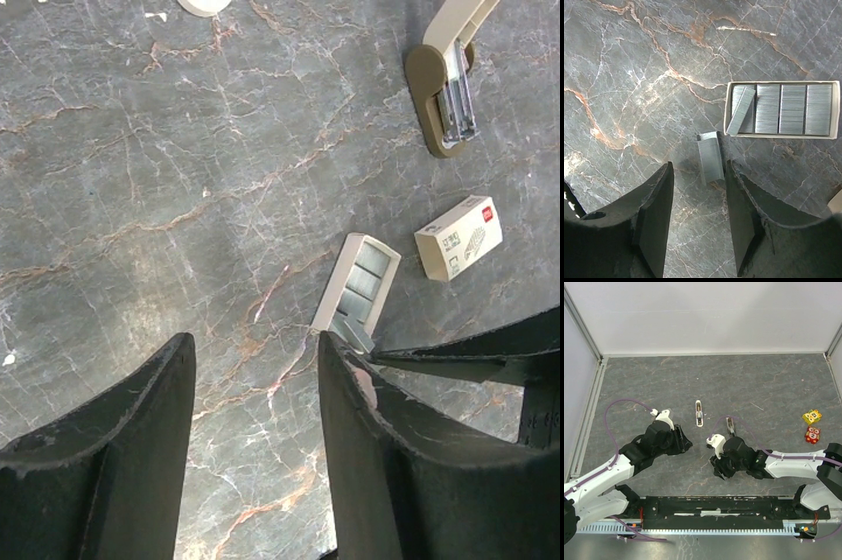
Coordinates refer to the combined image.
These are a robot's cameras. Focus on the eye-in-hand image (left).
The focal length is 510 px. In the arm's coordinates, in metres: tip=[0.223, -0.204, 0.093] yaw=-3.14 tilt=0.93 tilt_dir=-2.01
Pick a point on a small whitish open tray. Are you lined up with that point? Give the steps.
Small whitish open tray: pixel (356, 284)
Where the gripper would land if it went straight down: (162, 312)
Error right in the picture ≈ 0.101 m
Error up in the picture ≈ 0.008 m
Picture right, in the arm's axes = (cos(yaw), sin(yaw)) = (cos(-3.14), sin(-3.14)) = (-1.000, -0.002)
Picture up, in the arm's axes = (-sin(yaw), cos(yaw)) = (0.002, -1.000)
Move = error right × picture right + error up × picture up = 0.101 × (-1.000, -0.002) + 0.008 × (0.002, -1.000) = (-0.101, -0.008) m
Target = tip + move = (0.223, -0.204) + (-0.101, -0.008) = (0.122, -0.212) m
Distance to move = √((-0.101)² + (-0.008)²) = 0.101 m
Lined up (within 0.02 m)? 0.101 ≥ 0.02, so no
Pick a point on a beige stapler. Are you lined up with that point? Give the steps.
Beige stapler: pixel (445, 82)
Where the gripper would land if it went straight down: (162, 312)
Error right in the picture ≈ 0.150 m
Error up in the picture ≈ 0.115 m
Picture right, in the arm's axes = (cos(yaw), sin(yaw)) = (cos(-3.14), sin(-3.14)) = (-1.000, -0.002)
Picture up, in the arm's axes = (-sin(yaw), cos(yaw)) = (0.002, -1.000)
Move = error right × picture right + error up × picture up = 0.150 × (-1.000, -0.002) + 0.115 × (0.002, -1.000) = (-0.150, -0.115) m
Target = tip + move = (0.223, -0.204) + (-0.150, -0.115) = (0.073, -0.319) m
Distance to move = √((-0.150)² + (-0.115)²) = 0.189 m
Lined up (within 0.02 m)? 0.189 ≥ 0.02, so no
